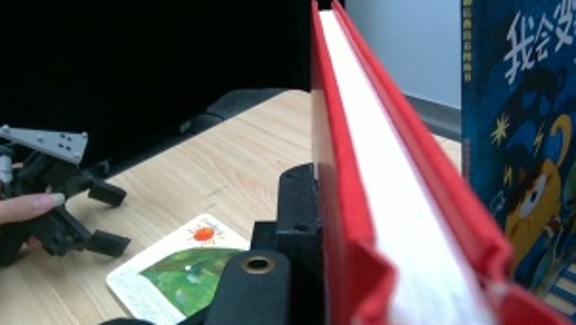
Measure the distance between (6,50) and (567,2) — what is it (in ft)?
4.56

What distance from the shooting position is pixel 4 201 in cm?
38.8

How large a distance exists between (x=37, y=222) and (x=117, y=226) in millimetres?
100

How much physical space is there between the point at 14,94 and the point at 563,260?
143.5 cm

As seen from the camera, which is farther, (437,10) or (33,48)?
(437,10)

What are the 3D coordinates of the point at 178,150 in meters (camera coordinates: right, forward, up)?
(-0.164, 0.633, 0.018)

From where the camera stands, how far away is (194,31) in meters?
1.63

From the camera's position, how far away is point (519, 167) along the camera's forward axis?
243 millimetres

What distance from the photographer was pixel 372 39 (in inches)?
72.61

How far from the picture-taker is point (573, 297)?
33.9cm

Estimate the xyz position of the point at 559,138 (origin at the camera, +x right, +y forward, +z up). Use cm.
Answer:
(18.1, 26.9, 1.6)

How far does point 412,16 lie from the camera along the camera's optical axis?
5.409 feet

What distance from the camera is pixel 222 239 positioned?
0.44 metres

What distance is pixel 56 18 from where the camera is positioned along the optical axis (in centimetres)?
126.9

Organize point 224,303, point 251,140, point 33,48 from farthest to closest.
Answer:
1. point 33,48
2. point 251,140
3. point 224,303

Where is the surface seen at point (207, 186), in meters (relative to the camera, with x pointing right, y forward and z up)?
(-0.104, 0.545, -0.032)

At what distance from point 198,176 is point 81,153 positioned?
0.554 feet

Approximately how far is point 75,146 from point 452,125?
158.4 centimetres

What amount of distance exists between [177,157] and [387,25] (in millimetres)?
1405

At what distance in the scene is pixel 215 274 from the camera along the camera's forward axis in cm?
39.9

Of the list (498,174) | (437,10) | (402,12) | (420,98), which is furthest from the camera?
(420,98)

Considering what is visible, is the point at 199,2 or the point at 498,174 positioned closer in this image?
the point at 498,174

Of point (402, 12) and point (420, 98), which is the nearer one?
point (402, 12)
